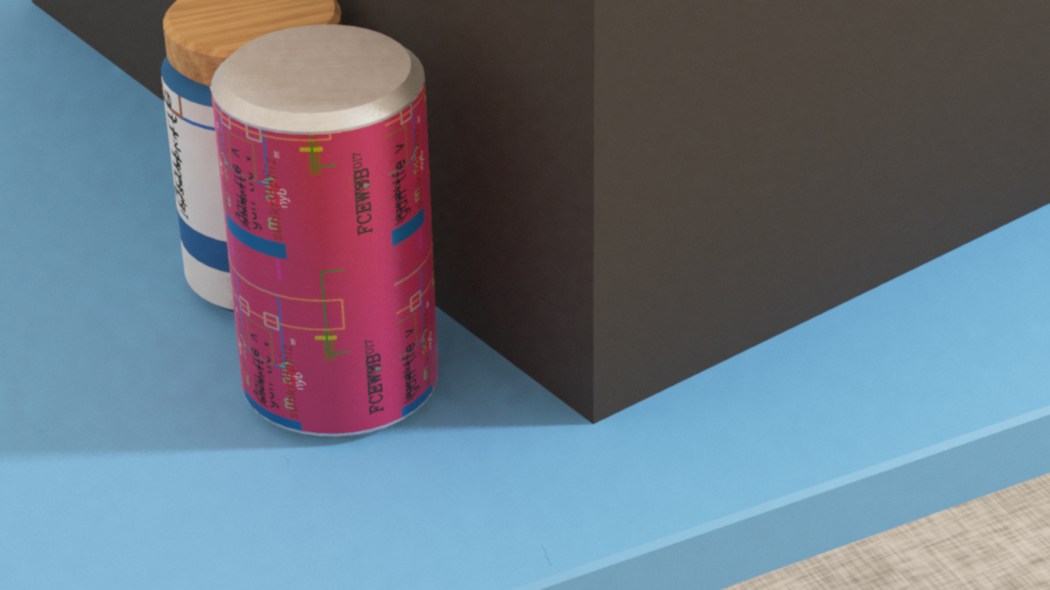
[request] How far do you reckon the surface at (159, 60) is from the can at (328, 227)? Measure in centimetres. No need to be exact. Just the number.
[reply] 26
[request] How far is the surface at (248, 421) from the surface at (791, 133)? Measure in centimetres. No need to be exact. Just the number.
[reply] 20
[request] Tell me the distance between the camera and the can at (328, 227). Measure in centimetres. No need to be exact. Just the number.
[reply] 69
[request] depth from camera for the surface at (791, 133)
Measure in centimetres. No need to be exact. Just the number.
[reply] 74
[request] How far away from the viewer does the surface at (595, 379) sit? Measure in centimetres. No need to be exact. Just the number.
[reply] 74
[request] Report the depth value at the surface at (490, 442). Measure in centimetres. No need to be exact. Just the number.
[reply] 74
